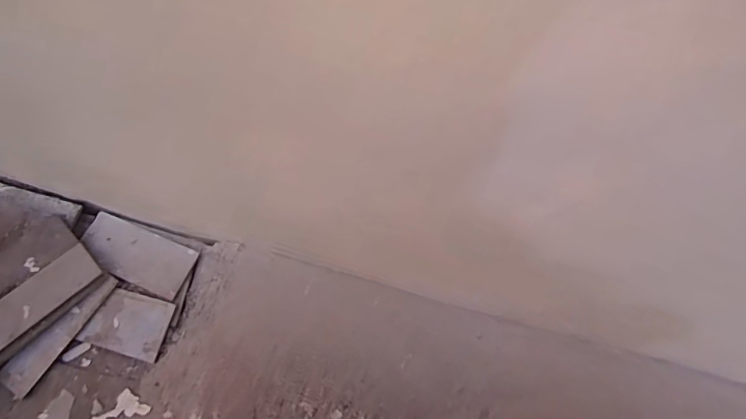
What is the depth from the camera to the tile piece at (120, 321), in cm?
75.5
